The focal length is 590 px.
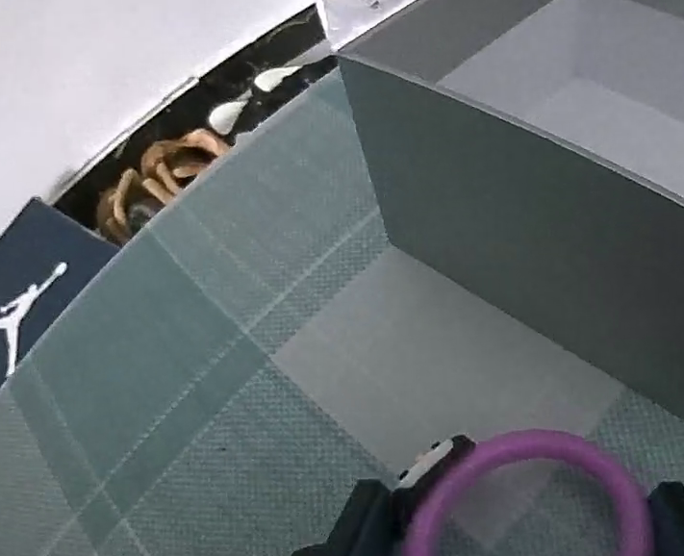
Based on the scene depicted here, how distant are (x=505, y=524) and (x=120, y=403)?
0.110m

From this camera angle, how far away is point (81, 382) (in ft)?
0.556

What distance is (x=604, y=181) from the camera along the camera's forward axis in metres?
0.085

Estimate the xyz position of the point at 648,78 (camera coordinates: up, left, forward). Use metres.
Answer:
(0.067, -0.093, 0.163)

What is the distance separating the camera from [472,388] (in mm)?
134

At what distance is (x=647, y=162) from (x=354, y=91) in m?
0.095

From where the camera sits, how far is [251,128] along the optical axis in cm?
82.9

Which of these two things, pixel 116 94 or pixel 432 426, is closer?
pixel 432 426

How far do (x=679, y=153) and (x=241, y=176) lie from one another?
0.141m

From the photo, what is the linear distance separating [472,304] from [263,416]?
6.0 cm

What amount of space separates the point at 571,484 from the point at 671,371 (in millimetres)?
33

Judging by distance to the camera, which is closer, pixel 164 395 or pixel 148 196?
pixel 164 395

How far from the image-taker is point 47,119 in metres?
0.821

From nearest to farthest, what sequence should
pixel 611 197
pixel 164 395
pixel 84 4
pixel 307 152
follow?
pixel 611 197
pixel 164 395
pixel 307 152
pixel 84 4

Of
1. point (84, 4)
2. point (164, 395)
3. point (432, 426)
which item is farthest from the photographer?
point (84, 4)

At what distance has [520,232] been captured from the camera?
0.370 ft

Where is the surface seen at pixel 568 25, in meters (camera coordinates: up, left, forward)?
(0.082, -0.066, 0.168)

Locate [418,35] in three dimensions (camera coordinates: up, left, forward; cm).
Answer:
(5.6, -1.5, 13.0)

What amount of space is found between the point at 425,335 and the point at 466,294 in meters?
0.015

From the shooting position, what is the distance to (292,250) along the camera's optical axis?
17.3 cm

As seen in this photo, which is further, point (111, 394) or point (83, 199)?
point (83, 199)

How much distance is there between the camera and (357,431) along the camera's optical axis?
13.6 centimetres

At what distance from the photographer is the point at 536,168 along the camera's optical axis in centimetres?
9.6
